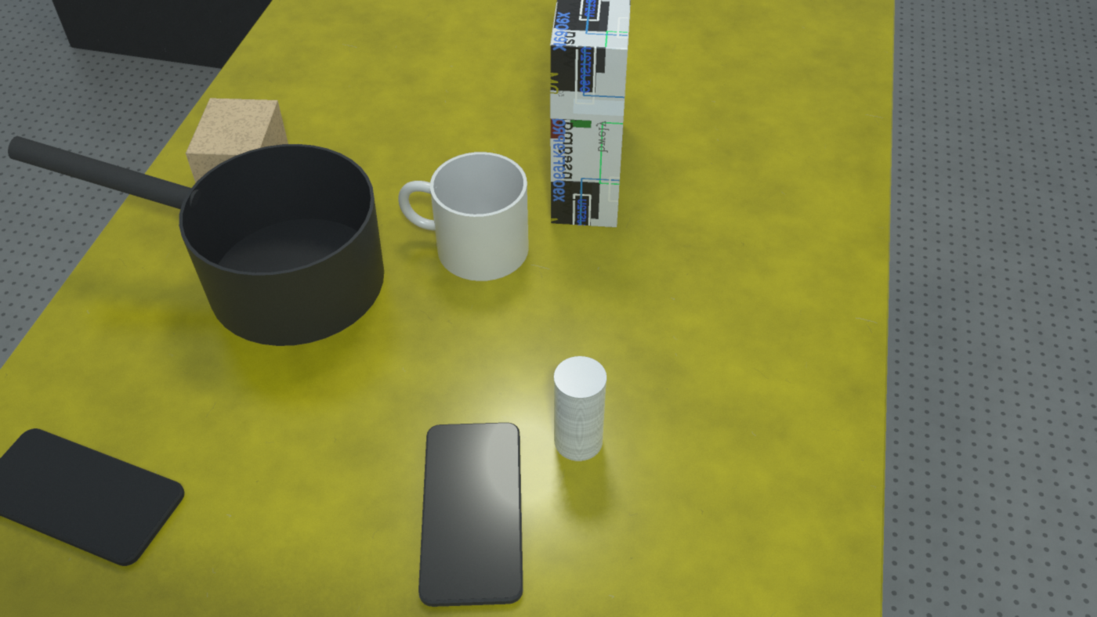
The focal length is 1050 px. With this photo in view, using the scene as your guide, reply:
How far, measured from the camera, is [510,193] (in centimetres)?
100.9

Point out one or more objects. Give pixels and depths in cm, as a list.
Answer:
- pot (263, 233): 103.0 cm
- mug (476, 235): 94.7 cm

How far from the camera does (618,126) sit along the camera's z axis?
3.100 feet

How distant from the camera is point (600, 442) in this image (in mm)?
855

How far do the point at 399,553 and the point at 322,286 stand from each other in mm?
241

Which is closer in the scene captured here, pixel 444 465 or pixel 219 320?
pixel 444 465

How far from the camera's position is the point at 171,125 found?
219.8cm

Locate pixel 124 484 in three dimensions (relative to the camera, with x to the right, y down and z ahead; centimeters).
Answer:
(-33.8, 14.0, 83.4)

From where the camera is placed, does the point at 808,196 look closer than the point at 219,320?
No

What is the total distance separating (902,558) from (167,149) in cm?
114.1

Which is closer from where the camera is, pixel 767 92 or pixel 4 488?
pixel 4 488

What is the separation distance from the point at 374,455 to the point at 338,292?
0.496 feet

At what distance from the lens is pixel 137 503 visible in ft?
2.70

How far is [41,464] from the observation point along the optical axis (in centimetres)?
84.7

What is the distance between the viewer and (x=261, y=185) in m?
1.00

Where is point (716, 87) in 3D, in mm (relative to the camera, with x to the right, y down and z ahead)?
(191, -252, 1192)

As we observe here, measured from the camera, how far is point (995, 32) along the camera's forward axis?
2.41 meters

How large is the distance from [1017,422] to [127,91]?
189.2 centimetres
